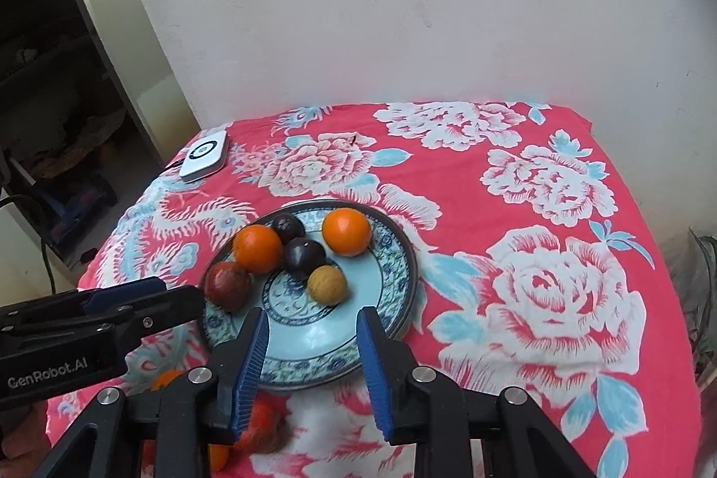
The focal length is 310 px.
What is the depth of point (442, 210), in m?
0.221
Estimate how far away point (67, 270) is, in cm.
94.4
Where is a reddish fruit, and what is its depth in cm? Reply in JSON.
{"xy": [227, 284], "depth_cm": 18.6}
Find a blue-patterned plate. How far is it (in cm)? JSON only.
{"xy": [380, 280], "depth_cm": 18.8}
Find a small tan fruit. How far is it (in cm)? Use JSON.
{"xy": [326, 284], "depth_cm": 17.5}
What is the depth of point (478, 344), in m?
0.143
